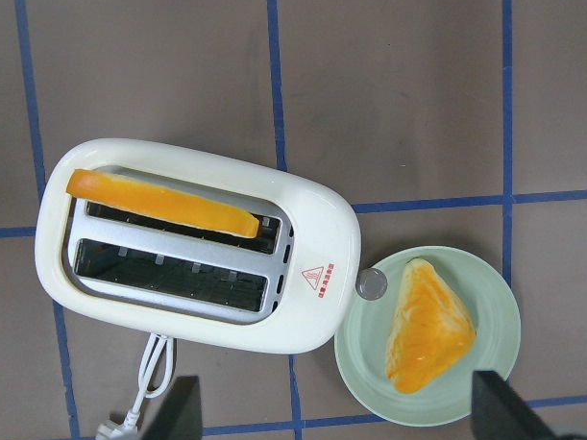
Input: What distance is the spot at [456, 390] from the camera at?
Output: 0.492 meters.
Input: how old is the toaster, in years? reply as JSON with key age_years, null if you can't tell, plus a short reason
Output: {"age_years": null, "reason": "can't tell the toaster's age from a photo"}
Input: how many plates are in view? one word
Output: One
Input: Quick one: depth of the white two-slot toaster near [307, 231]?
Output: 0.306 meters.
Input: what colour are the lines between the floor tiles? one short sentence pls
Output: The lines between the tiles are blue.
